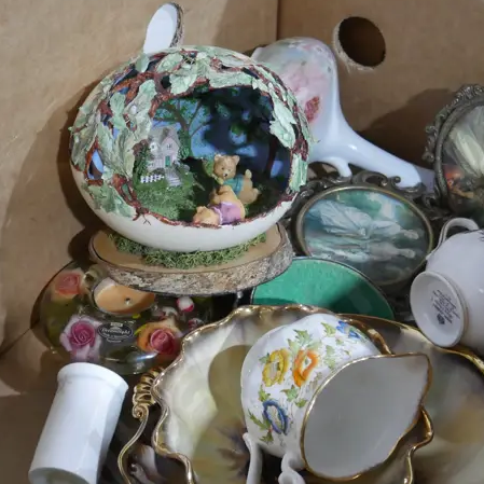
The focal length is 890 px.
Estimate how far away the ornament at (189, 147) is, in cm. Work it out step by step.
Endpoints: (69, 147), (309, 147)
Actual span ≈ 14.0 cm
Apparent span = 309 − 69 = 240 px
Distance = focal length × actual span ÷ apparent span = 890 × 14.0 ÷ 240 = 51.9 cm
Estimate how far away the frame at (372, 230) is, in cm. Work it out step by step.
Endpoints: (301, 205), (424, 262)
Actual span ≈ 9.3 cm
Apparent span = √((424 − 301)² + (262 − 205)²) = 136 px
Distance = focal length × actual span ÷ apparent span = 890 × 9.3 ÷ 136 = 60.9 cm
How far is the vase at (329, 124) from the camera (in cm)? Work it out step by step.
Endpoints: (278, 40), (400, 188)
Actual span ≈ 14.1 cm
Apparent span = √((400 − 278)² + (188 − 40)²) = 192 px
Distance = focal length × actual span ÷ apparent span = 890 × 14.1 ÷ 192 = 65.4 cm
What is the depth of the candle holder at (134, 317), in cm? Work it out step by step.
Endpoints: (48, 281), (205, 323)
Actual span ≈ 10.5 cm
Apparent span = √((205 − 48)² + (323 − 281)²) = 163 px
Distance = focal length × actual span ÷ apparent span = 890 × 10.5 ÷ 163 = 57.3 cm
